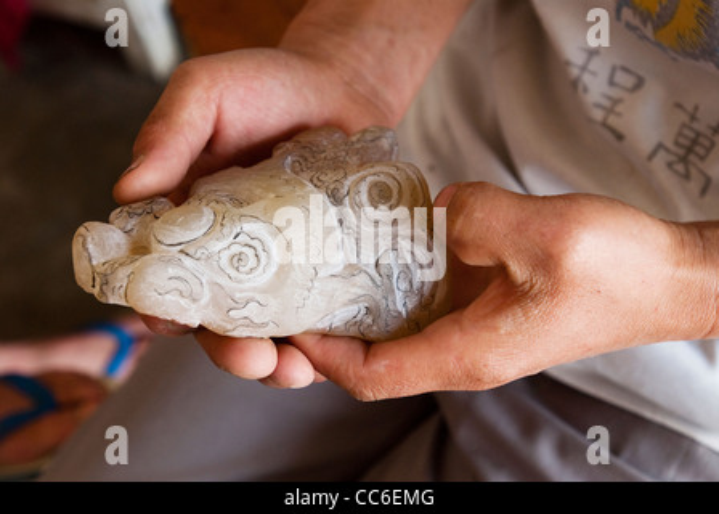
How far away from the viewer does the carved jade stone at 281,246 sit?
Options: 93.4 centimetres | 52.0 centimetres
52.0 centimetres
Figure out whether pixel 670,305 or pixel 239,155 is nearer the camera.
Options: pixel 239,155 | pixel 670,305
pixel 670,305
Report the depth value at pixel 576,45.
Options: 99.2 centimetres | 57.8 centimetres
57.8 centimetres
